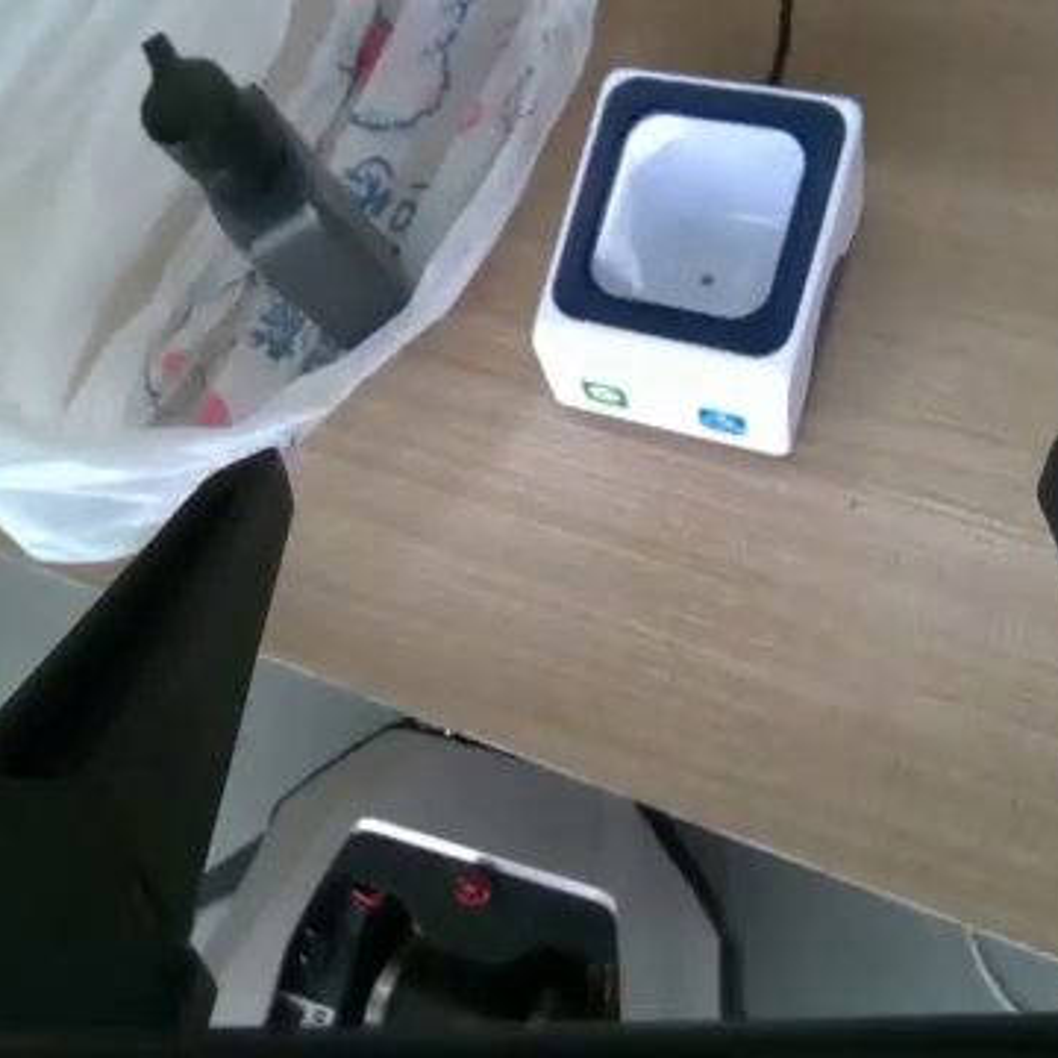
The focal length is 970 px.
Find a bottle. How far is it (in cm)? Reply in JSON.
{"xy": [295, 221], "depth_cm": 32.5}
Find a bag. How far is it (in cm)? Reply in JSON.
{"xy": [77, 354], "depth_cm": 42.5}
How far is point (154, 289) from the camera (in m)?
0.436
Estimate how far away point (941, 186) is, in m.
0.379
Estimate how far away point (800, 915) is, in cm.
93.6
